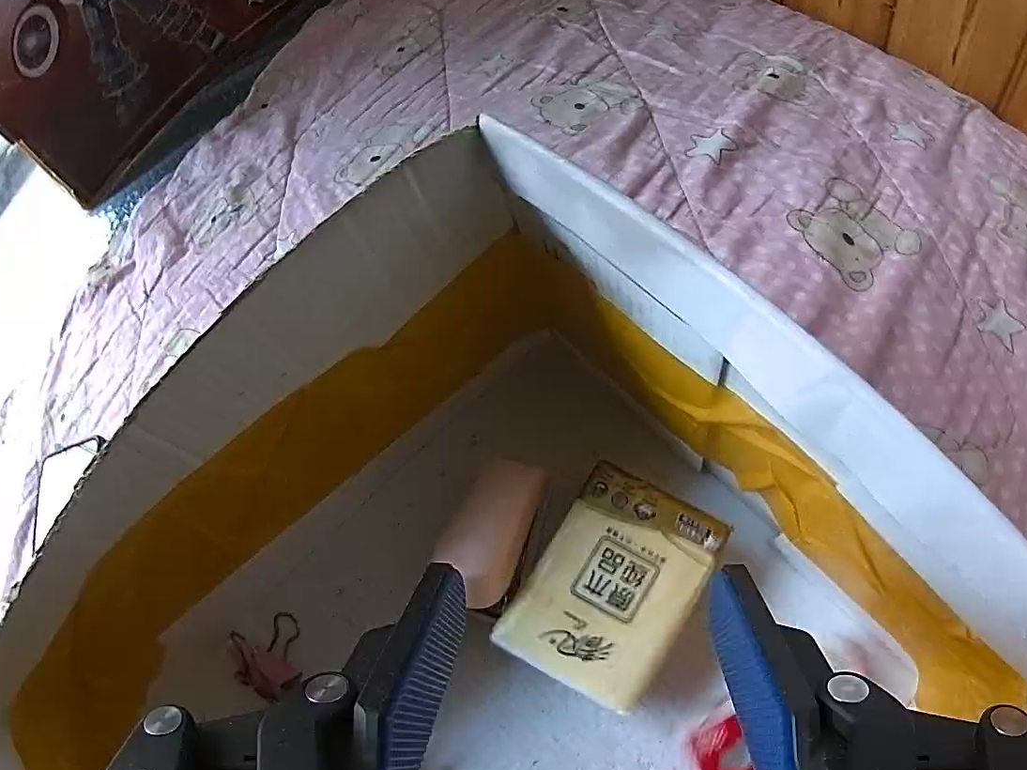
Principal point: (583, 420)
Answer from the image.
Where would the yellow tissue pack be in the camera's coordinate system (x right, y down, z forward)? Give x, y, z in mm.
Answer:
6, 57, 177
